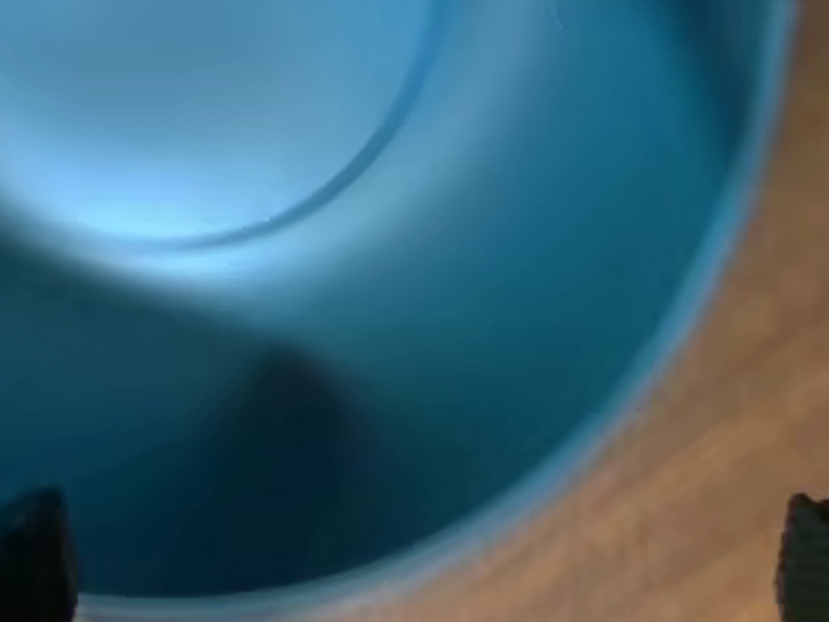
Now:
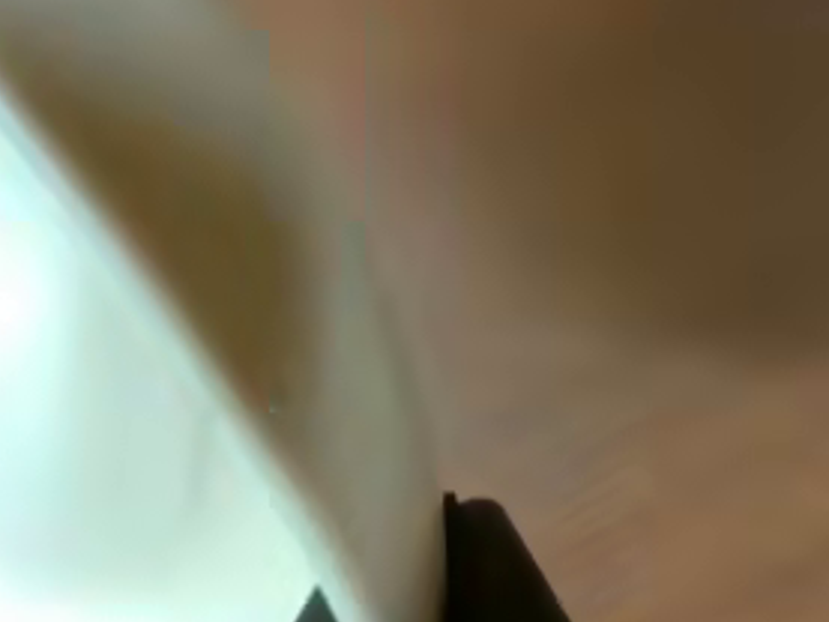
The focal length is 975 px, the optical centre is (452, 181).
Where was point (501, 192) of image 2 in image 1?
out of view
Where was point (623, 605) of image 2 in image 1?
out of view
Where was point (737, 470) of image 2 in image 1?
out of view
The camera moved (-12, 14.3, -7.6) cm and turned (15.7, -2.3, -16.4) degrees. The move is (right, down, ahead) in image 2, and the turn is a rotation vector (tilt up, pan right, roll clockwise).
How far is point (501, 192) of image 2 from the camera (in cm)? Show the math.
In image 1: out of view, so can't triangulate
Depth: about 27.6 cm
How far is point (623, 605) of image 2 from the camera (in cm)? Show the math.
In image 1: out of view, so can't triangulate
Depth: about 27.7 cm
